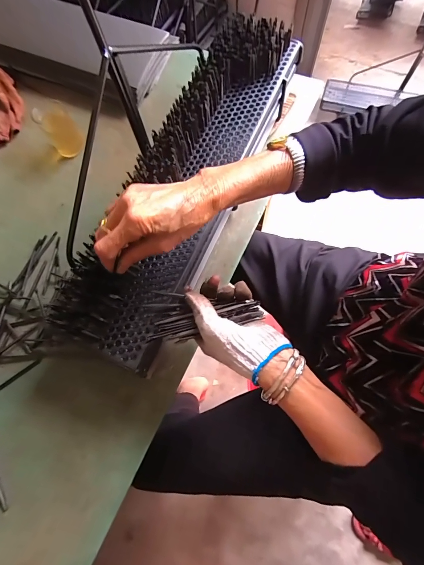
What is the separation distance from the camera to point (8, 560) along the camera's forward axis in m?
0.375

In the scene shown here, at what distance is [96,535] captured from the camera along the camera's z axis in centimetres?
37.3

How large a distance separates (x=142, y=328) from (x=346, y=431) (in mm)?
250

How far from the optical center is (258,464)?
46.6cm

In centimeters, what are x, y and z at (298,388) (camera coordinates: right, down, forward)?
(8.6, 10.5, 28.6)

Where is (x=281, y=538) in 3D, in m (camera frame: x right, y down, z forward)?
(0.202, 0.747, 0.842)

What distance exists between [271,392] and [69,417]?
0.310 metres

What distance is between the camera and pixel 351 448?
269 mm

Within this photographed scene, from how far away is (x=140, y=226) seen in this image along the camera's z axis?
273mm

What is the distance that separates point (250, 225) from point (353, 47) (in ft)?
5.568

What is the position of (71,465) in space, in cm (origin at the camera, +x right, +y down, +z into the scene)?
(-19.7, 25.6, 40.4)

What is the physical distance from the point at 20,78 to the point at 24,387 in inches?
27.26

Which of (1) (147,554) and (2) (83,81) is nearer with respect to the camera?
(2) (83,81)

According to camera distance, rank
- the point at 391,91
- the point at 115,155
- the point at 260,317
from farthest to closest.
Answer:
the point at 391,91
the point at 115,155
the point at 260,317

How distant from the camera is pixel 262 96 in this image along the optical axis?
467 millimetres

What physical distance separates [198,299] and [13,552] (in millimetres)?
415

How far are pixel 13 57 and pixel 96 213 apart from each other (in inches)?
16.97

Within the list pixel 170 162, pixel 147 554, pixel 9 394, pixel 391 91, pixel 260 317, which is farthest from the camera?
pixel 391 91

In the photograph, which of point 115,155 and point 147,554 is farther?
point 147,554

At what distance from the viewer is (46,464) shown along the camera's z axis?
406 millimetres

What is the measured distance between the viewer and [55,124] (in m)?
0.522

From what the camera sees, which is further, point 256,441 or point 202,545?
point 202,545

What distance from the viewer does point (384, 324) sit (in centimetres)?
34.8
